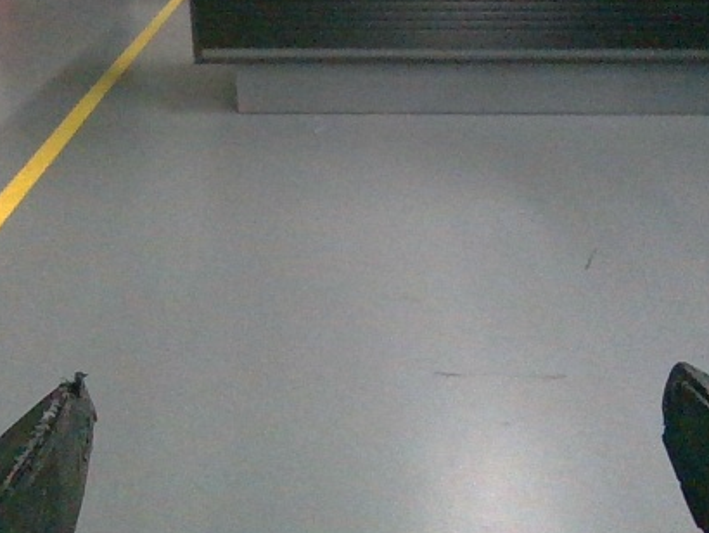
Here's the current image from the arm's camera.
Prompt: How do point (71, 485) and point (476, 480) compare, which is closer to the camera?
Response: point (71, 485)

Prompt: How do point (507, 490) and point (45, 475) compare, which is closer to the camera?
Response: point (45, 475)

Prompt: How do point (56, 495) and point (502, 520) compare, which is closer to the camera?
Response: point (56, 495)

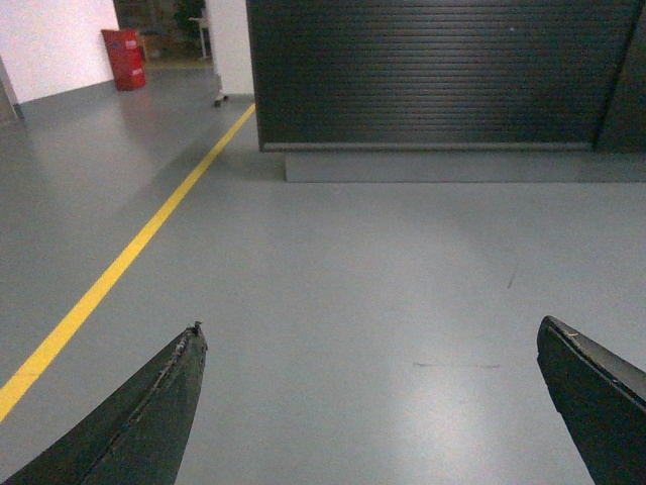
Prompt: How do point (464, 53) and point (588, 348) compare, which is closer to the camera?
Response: point (588, 348)

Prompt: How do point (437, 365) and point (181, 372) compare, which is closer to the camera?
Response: point (181, 372)

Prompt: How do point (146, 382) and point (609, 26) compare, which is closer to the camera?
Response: point (146, 382)

